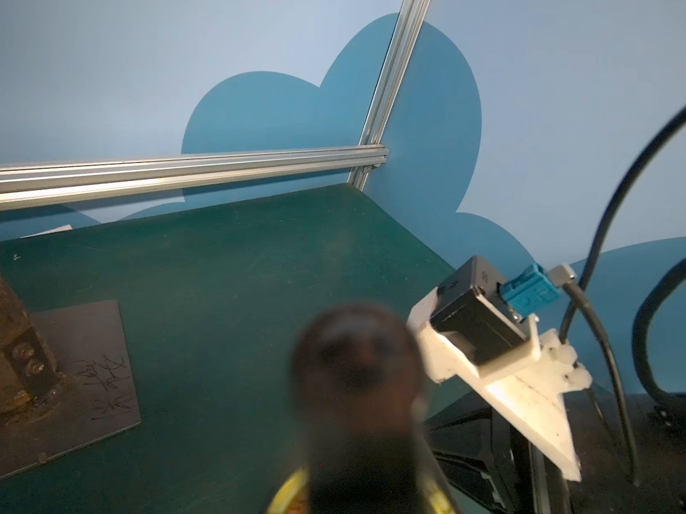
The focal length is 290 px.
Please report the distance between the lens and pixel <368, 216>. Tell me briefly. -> About 61.2 centimetres from the camera.
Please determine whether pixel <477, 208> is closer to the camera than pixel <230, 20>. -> no
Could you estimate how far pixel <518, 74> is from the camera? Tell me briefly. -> Looks like 47.8 centimetres.
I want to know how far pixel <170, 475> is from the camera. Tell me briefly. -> About 23.0 centimetres from the camera.
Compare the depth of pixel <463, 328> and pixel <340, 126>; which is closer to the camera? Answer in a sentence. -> Pixel <463, 328> is closer.
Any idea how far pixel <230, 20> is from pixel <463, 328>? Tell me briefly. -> Estimated: 45.5 centimetres.
